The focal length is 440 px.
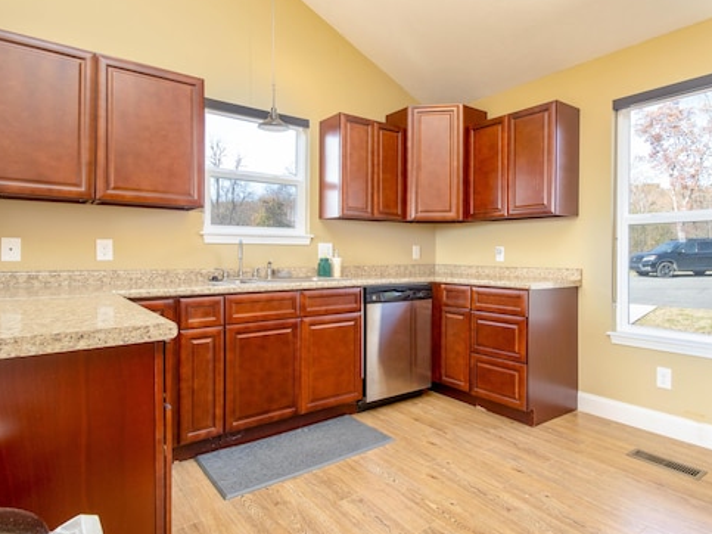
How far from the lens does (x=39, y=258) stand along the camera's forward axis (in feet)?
8.49

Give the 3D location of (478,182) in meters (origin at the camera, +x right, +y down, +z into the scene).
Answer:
(0.99, -0.68, 3.52)

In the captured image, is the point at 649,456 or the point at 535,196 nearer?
the point at 649,456

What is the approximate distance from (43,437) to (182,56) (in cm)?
267

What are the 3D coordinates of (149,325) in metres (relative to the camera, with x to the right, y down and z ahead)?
(-0.51, 0.15, 1.15)

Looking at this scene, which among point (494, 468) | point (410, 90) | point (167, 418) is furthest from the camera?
point (410, 90)

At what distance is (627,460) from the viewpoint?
235 centimetres

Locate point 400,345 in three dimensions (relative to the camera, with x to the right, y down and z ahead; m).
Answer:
(0.34, 0.59, 3.33)

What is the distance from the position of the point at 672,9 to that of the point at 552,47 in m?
0.76

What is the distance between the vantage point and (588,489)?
208 centimetres

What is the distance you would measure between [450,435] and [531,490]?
722mm

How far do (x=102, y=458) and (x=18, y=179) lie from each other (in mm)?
1754

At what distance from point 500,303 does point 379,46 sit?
236 centimetres

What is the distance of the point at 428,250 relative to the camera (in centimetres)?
430

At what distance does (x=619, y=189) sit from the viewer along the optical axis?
9.75ft

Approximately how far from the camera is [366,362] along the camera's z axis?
3.19 metres

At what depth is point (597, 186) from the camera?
3050 millimetres

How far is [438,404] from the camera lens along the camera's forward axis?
11.0ft

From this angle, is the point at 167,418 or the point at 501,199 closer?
the point at 167,418

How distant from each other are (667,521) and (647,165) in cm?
216

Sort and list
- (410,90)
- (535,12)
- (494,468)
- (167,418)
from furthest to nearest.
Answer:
(410,90), (535,12), (494,468), (167,418)

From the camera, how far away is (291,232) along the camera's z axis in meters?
3.49

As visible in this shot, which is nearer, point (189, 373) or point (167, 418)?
point (167, 418)
